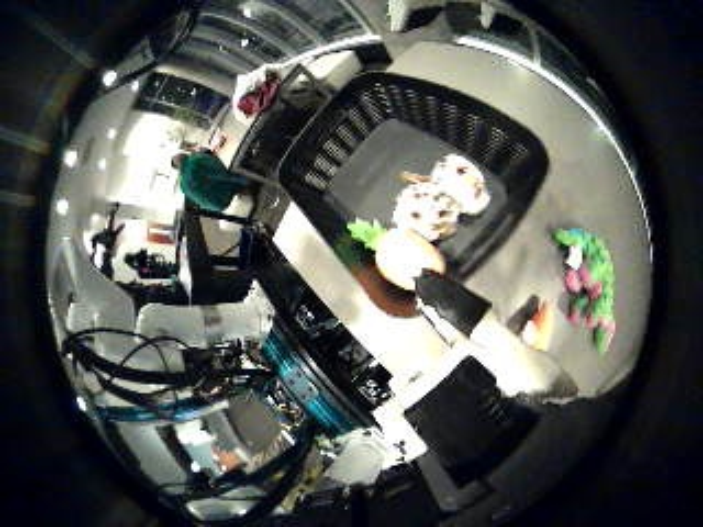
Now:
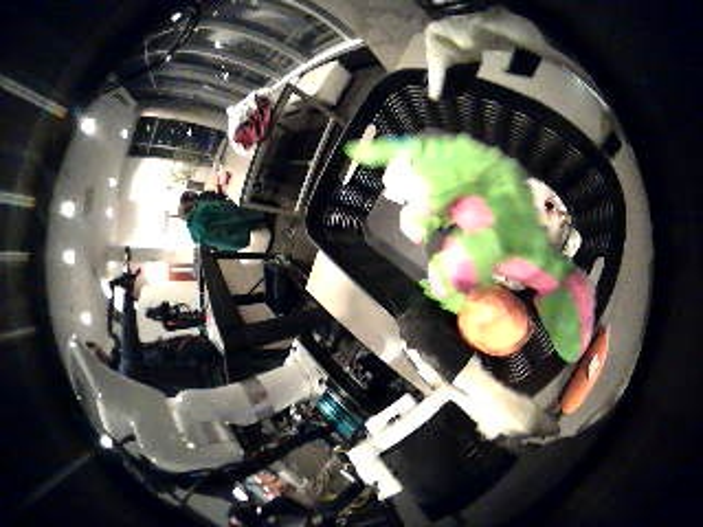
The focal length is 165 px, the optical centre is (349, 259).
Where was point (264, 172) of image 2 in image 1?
[259, 141]
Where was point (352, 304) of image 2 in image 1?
[312, 253]
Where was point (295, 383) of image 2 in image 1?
[248, 318]
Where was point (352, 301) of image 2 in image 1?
[312, 250]
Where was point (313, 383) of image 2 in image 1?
[263, 320]
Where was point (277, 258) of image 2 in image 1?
[256, 224]
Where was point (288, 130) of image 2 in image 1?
[290, 107]
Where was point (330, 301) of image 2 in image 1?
[293, 250]
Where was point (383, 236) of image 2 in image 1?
[342, 198]
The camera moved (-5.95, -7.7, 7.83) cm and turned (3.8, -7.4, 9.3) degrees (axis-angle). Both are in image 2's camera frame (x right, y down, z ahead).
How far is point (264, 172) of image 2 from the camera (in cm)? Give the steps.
In image 1: (259, 141)
Lens distortion: too large to triangulate
Estimated depth ≈ 222.7 cm
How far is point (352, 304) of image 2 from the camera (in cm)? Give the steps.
In image 1: (312, 253)
Lens distortion: small
Corrected for the turn = (312, 253) rotated by (-3.8, 7.4, -9.3) degrees = (334, 268)
Disparity in y = 268 − 304 = -36 px
Pixels from centre = 268 − 259 = 9 px
Depth = (focal length × move down − pixels from centre × move ahead) / disparity = (165 × (-7.7) − 9 × 7.83) / (-36) = (-1270.5 − 70.47) / (-36) = -1340.97 / (-36) = 37.2 cm
